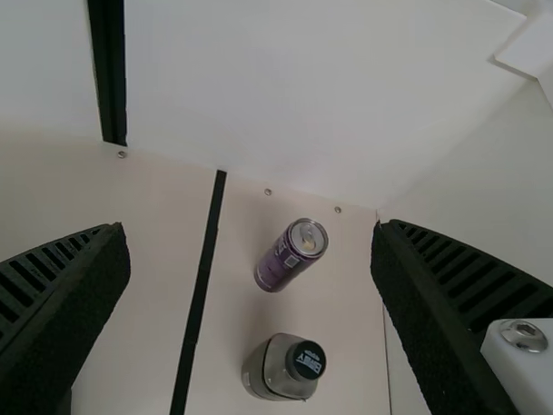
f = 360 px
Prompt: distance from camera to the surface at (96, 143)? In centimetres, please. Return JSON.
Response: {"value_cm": 58.7}

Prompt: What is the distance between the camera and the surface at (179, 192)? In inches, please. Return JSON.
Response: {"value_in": 23.3}

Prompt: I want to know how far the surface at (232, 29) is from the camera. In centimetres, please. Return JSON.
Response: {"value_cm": 41.2}

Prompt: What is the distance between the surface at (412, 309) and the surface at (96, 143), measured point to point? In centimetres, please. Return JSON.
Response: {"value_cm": 61.5}

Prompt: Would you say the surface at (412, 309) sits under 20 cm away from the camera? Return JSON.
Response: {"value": true}

